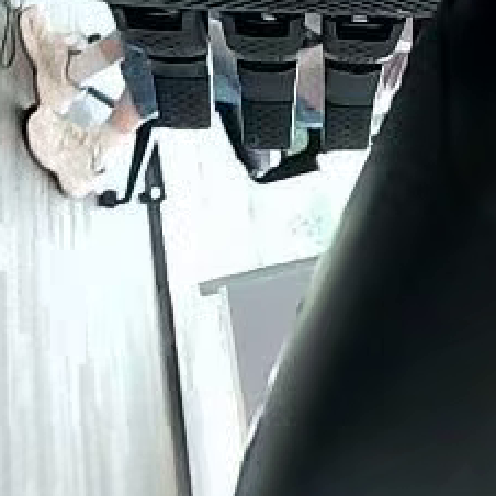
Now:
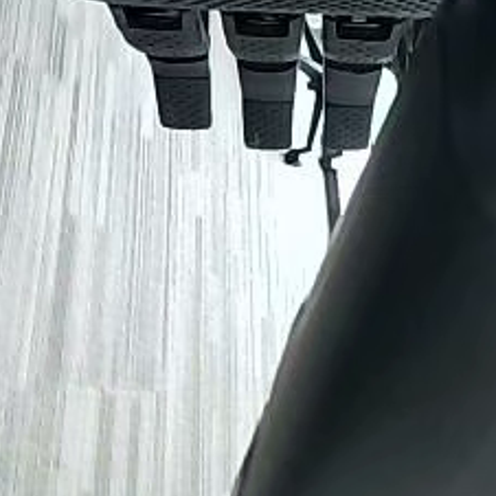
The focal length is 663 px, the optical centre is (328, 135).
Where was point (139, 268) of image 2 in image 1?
out of view
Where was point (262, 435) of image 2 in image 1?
on the gripper
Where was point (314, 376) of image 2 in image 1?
on the gripper
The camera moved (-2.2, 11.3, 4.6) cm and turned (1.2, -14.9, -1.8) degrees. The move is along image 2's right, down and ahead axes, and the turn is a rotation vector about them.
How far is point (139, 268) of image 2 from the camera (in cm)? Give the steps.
In image 1: out of view, so can't triangulate
Estimated depth: about 111.1 cm
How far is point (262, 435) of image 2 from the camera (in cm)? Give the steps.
In image 1: it moves with the camera, so can't triangulate
Estimated depth: about 8.4 cm
